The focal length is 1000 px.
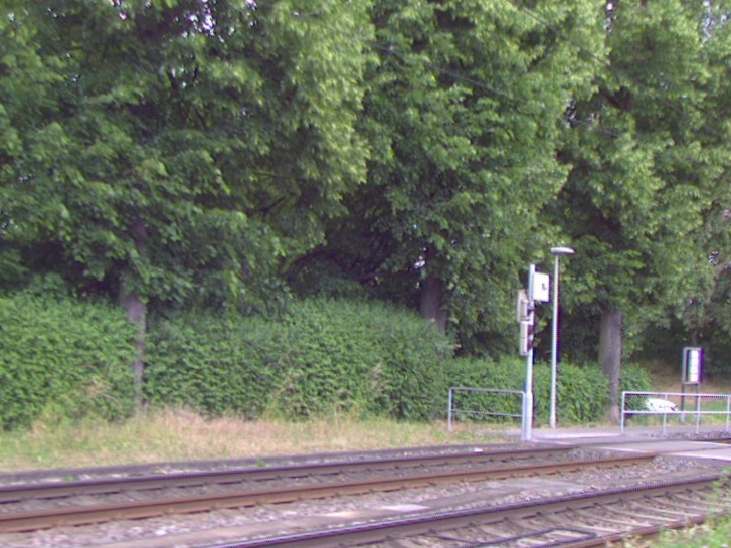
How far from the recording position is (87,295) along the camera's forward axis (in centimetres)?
1585

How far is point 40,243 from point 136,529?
8294mm

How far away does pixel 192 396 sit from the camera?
16.5 meters

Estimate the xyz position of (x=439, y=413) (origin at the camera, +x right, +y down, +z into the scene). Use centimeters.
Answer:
(158, 295, 2222)

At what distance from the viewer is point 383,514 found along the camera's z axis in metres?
10.1

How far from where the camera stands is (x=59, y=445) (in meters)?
12.5

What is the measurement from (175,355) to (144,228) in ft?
6.86

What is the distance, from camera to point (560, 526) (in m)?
10.2

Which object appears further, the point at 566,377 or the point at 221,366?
the point at 566,377

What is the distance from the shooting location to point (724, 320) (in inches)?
2033

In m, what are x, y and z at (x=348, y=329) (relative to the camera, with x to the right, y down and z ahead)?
(-0.36, 1.02, 19.31)

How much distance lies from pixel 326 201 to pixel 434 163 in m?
2.54

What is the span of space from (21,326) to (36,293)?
39.7 inches

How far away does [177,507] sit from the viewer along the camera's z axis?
31.1 feet

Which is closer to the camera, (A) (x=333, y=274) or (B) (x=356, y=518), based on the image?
(B) (x=356, y=518)

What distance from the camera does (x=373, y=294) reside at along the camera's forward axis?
22369 mm

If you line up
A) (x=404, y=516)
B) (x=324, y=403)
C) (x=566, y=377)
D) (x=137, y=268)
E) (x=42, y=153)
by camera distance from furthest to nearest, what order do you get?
(x=566, y=377) → (x=324, y=403) → (x=137, y=268) → (x=42, y=153) → (x=404, y=516)

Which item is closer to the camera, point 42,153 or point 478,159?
point 42,153

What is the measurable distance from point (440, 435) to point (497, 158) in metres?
5.74

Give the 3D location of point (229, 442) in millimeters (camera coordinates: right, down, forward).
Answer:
(-1964, 2365, 14343)

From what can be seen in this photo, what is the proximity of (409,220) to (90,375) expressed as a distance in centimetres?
773

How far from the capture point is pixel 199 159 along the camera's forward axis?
1573cm

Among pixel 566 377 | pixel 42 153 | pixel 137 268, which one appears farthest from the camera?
pixel 566 377
